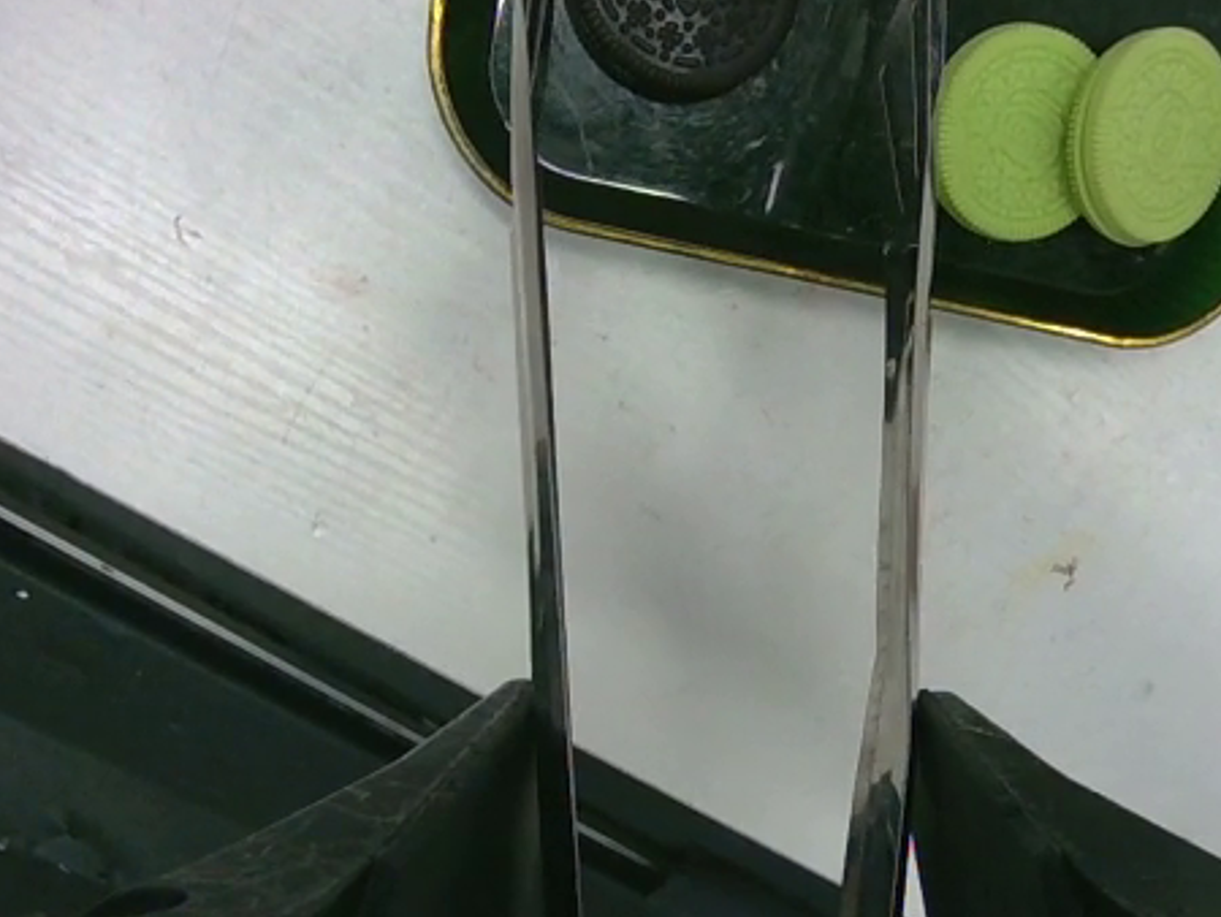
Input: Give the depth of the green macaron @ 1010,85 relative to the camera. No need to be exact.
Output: Roughly 23 cm.
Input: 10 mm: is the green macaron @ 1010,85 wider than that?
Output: Yep.
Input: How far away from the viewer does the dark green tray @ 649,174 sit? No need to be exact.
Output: Roughly 23 cm.
